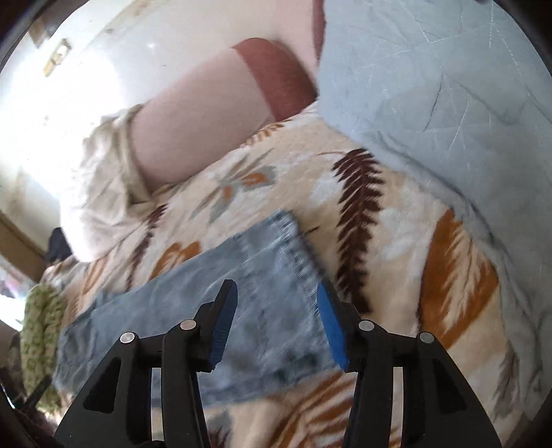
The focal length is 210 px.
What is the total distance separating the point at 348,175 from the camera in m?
0.246

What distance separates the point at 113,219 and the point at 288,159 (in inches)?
15.76

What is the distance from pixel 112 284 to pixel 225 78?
1.641 ft

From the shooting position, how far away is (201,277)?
232 millimetres

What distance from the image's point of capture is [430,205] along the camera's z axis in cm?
17.7

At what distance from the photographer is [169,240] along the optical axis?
1.087 feet

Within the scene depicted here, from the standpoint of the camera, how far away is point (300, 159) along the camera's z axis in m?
0.302

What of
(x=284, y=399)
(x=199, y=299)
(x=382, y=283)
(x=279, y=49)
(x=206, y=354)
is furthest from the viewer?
(x=279, y=49)

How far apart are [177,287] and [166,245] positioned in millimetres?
118

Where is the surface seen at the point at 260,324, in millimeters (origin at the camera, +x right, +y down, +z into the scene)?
(-12, 85, 178)

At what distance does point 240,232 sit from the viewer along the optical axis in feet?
0.873

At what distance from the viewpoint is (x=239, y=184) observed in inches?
13.00

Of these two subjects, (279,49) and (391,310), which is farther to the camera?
(279,49)

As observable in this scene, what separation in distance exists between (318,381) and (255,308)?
0.293ft

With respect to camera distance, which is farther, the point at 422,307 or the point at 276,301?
the point at 276,301

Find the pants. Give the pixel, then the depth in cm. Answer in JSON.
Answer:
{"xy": [255, 286], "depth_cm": 20.1}

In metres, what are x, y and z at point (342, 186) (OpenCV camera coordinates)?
(0.082, -0.051, 0.241)

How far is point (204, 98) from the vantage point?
37.0 cm
